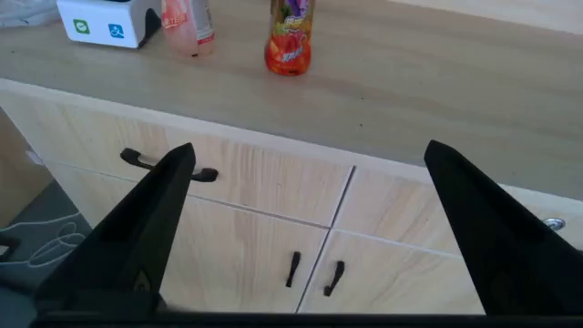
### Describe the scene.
A light wood-grain cabinet with drawers and doors stands below a countertop. Near the far edge of the counter are two bottles and a small white box-like device with green and blue icons. Two dark gripper fingers reach in from the sides, and a white cable lies on the floor at the lower left.

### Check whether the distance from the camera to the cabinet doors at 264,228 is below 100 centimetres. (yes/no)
Yes

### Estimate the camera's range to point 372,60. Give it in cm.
About 37.6 centimetres

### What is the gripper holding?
The gripper isn't holding anything; its fingers are open and empty.

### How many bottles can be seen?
Two bottles can be seen.

